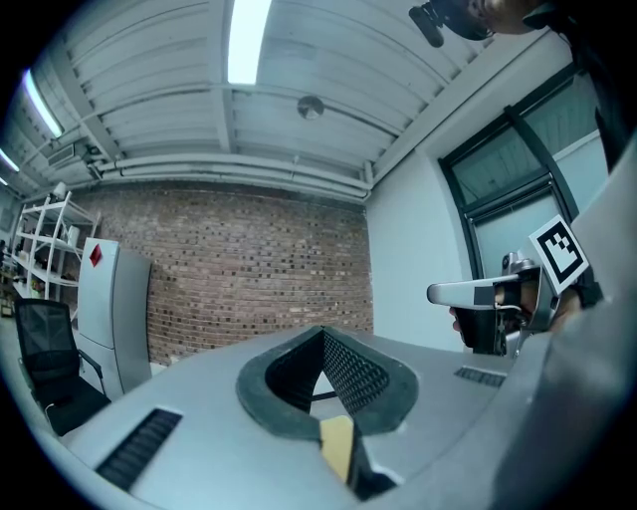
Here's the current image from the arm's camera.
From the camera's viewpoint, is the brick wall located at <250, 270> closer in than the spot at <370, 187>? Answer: Yes
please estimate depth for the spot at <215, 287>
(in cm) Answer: Looks like 127.3 centimeters.
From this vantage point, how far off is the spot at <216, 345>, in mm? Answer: It's 1143 millimeters away.
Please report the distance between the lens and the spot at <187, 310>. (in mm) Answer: Looks like 1119 millimeters.
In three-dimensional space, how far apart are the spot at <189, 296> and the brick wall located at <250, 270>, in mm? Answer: About 670 millimeters apart.
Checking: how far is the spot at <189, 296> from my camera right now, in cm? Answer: About 115.8 centimeters from the camera.
